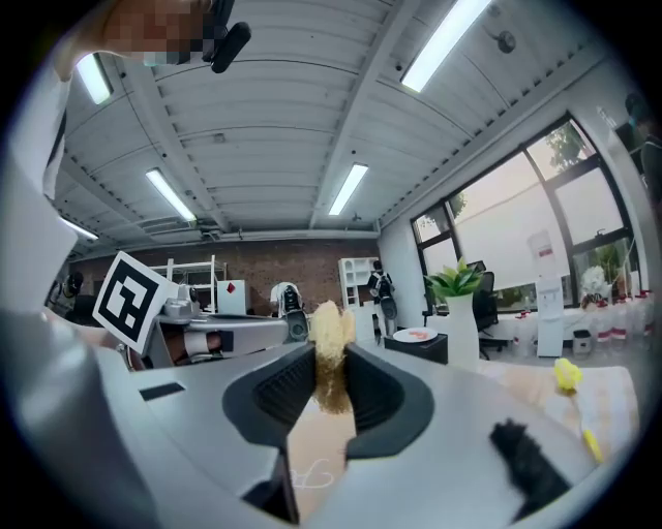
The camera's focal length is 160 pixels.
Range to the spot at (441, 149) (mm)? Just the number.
1738
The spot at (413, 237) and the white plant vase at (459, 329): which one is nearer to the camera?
white plant vase at (459, 329)
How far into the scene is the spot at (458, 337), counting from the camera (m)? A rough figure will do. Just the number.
0.33
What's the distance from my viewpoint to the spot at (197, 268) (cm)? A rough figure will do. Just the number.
248
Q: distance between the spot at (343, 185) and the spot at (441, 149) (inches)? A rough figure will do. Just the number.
64
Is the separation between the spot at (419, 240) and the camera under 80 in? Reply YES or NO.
NO.
